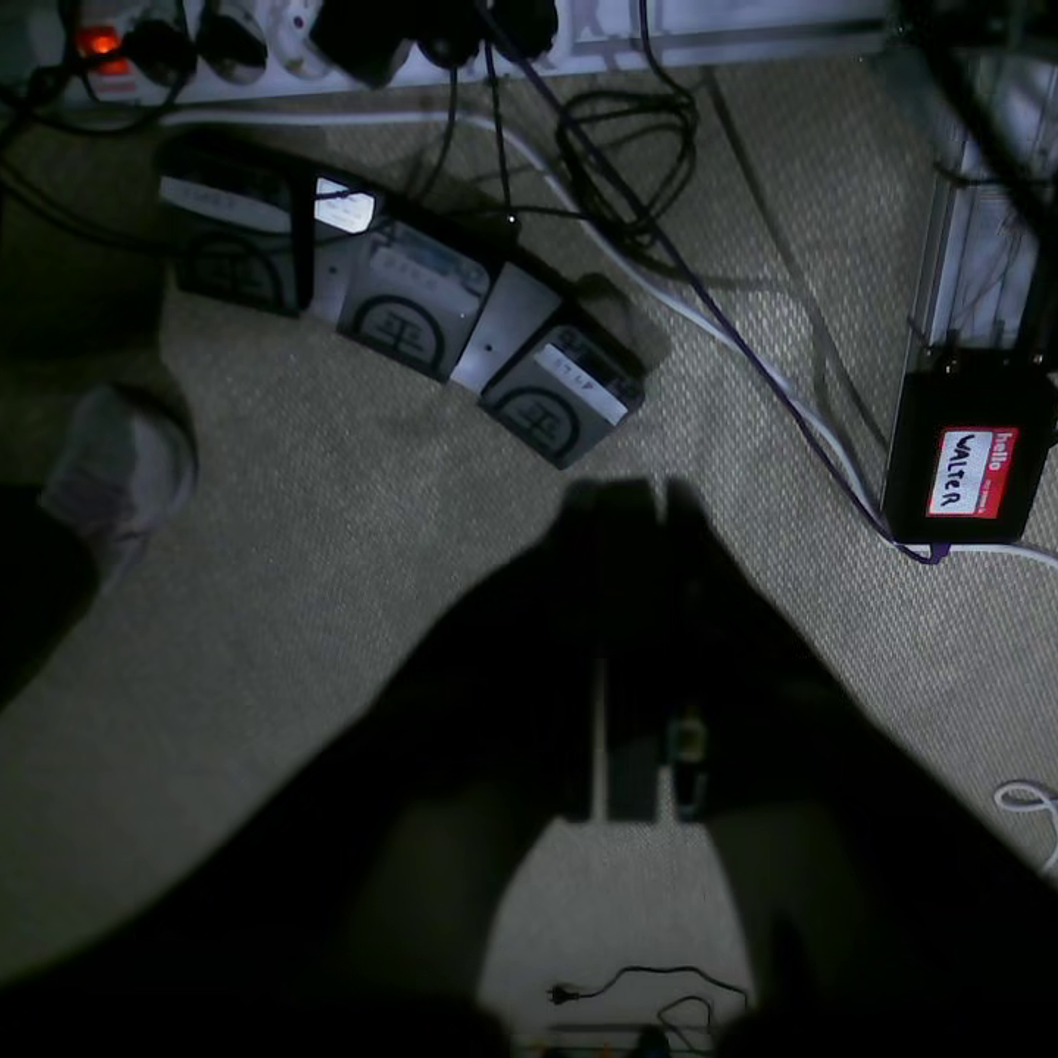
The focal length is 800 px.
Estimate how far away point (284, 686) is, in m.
0.777
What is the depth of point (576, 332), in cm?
53.3
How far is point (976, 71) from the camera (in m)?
0.408
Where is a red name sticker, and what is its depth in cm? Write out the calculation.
Position in the image: (979, 445)
Edges: (963, 516), (981, 428)
Size in pixels = sqrt((981 - 963)^2 + (516 - 428)^2) = 90 px
True size: about 6.4 cm
Depth = focal length * true size / size in pixels = 800 * 6.4 / 90 = 56.9 cm
